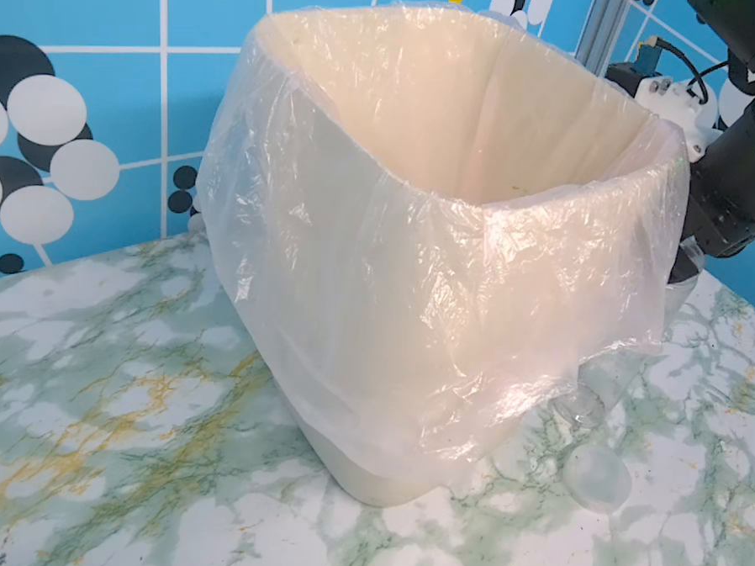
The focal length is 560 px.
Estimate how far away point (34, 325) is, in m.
0.478
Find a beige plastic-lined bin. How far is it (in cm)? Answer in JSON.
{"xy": [430, 244], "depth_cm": 23.3}
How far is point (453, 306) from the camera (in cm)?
23.8
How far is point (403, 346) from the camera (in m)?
0.246
